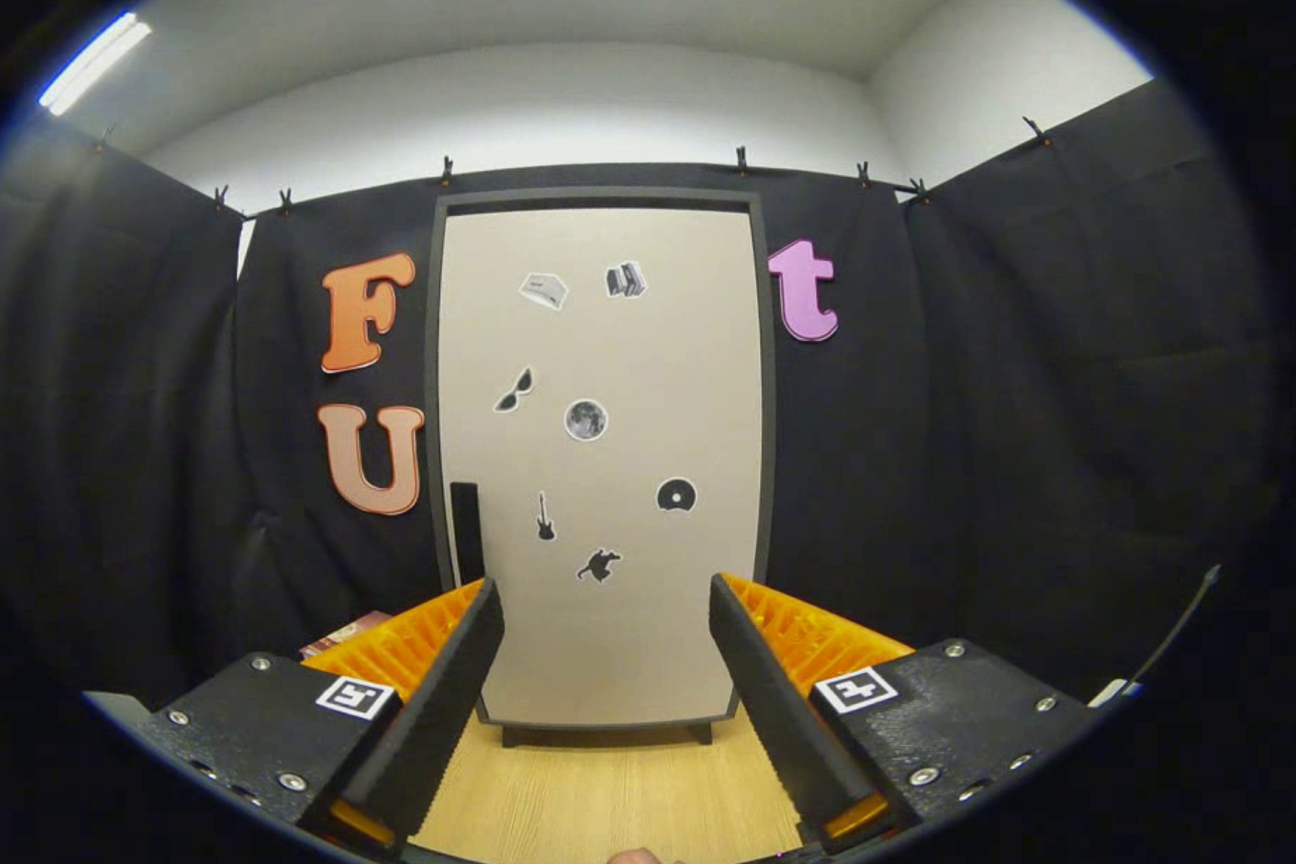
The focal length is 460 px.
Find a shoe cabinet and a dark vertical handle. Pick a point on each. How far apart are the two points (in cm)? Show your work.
Shoe cabinet: pixel (599, 459), depth ≈ 46.6 cm
Dark vertical handle: pixel (466, 529), depth ≈ 45.2 cm
Offset across the image ≈ 16.7 cm
Depth offset = 46.6 - 45.2 = 1.4 cm
Straight-line distance = √(offset across the image² + depth offset²) = √(16.7² + 1.4²) = 16.8 cm
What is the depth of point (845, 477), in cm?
97.0
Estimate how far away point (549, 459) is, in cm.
46.4
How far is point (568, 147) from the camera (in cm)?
110.5
